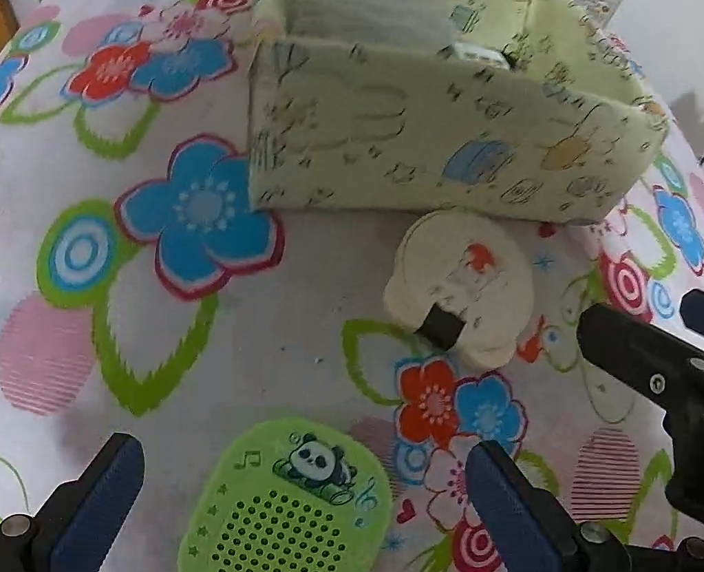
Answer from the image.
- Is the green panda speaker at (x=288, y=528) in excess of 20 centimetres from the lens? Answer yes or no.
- no
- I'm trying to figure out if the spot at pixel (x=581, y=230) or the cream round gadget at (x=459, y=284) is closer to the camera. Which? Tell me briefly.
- The cream round gadget at (x=459, y=284) sits closer.
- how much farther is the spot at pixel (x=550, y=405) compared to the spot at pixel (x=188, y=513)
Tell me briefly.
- Roughly 5.0 centimetres.
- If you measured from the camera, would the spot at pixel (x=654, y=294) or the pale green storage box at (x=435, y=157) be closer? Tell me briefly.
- Should be the pale green storage box at (x=435, y=157).
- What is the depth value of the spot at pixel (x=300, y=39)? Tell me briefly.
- It's roughly 11.6 centimetres from the lens.
